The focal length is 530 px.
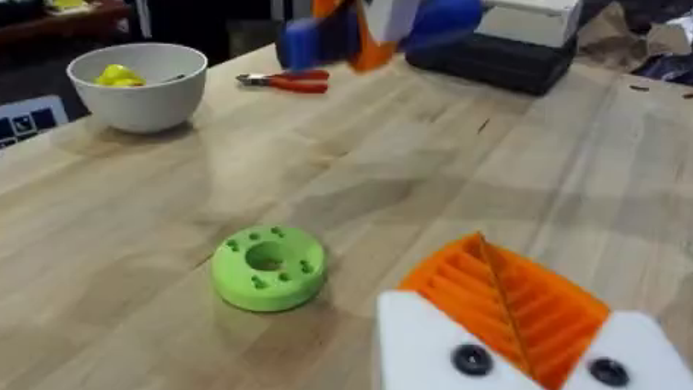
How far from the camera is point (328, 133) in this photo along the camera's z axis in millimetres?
653

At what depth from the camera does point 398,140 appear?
2.111 ft

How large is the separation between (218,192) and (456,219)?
236mm

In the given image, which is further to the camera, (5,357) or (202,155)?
(202,155)

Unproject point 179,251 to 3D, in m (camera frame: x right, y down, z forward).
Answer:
(-0.142, 0.049, 0.451)

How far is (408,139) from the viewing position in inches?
25.52

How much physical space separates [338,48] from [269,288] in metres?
0.189

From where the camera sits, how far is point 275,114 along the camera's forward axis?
69.8cm

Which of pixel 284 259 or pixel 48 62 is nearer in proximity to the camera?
pixel 284 259

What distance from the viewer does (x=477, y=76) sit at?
819mm

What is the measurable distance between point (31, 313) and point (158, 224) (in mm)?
129

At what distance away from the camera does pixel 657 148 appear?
651 mm

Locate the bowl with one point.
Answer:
(139, 82)

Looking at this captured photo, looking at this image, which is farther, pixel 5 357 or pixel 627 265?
pixel 627 265

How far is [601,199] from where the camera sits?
1.786 ft

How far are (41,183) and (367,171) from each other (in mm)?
330

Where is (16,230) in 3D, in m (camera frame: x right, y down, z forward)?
(-0.290, 0.031, 0.471)

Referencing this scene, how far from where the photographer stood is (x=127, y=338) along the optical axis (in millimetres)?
369
